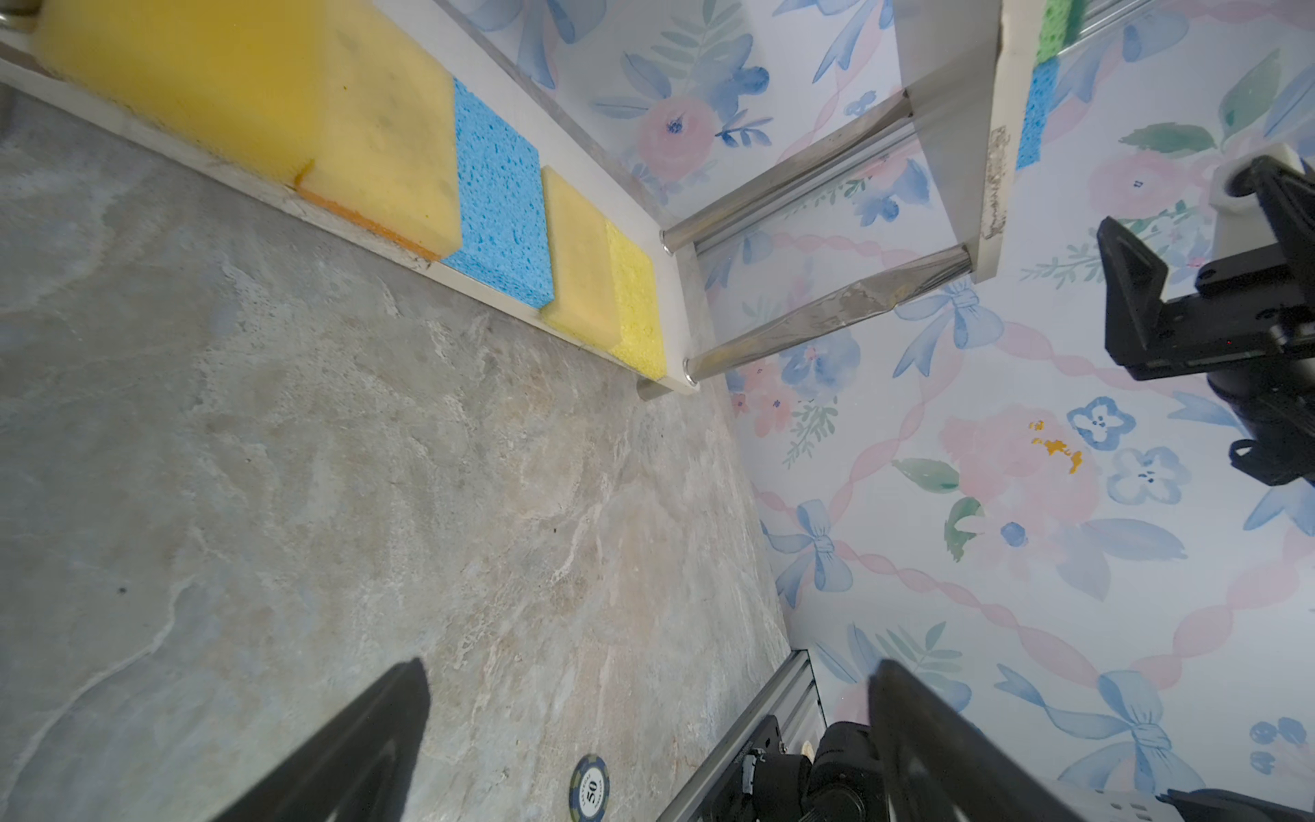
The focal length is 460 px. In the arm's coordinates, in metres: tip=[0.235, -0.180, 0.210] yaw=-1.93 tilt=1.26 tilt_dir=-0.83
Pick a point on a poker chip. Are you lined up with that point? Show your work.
Poker chip: at (591, 786)
Spot straight below the gripper: (251, 710)
Gap right in the image ≈ 0.221 m
Gap up in the image ≈ -0.041 m
Image right, in the arm's axes = (cos(yaw), sin(yaw)) = (cos(-1.93), sin(-1.93)) = (-0.352, -0.936)
Image up, in the arm's axes = (-sin(yaw), cos(yaw)) = (0.936, -0.352)
Move = gap right × image right + gap up × image up = 0.221 × (-0.352, -0.936) + (-0.041) × (0.936, -0.352) = (-0.116, -0.192) m
Target = tip + move = (0.235, -0.180) + (-0.116, -0.192) = (0.119, -0.372) m
Length of the move = √((-0.116)² + (-0.192)²) = 0.224 m
Lined up (within 0.02 m)? 0.224 ≥ 0.02, so no
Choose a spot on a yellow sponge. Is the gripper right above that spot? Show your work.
Yellow sponge: at (582, 309)
Spot straight below the gripper: (251, 710)
Gap right in the image ≈ 0.086 m
Gap up in the image ≈ 0.232 m
Image right, in the arm's axes = (cos(yaw), sin(yaw)) = (cos(-1.93), sin(-1.93)) = (-0.352, -0.936)
Image up, in the arm's axes = (-sin(yaw), cos(yaw)) = (0.936, -0.352)
Move = gap right × image right + gap up × image up = 0.086 × (-0.352, -0.936) + 0.232 × (0.936, -0.352) = (0.187, -0.162) m
Target = tip + move = (0.235, -0.180) + (0.187, -0.162) = (0.422, -0.342) m
Length of the move = √(0.187² + (-0.162)²) = 0.247 m
Lined up (within 0.02 m)? 0.247 ≥ 0.02, so no
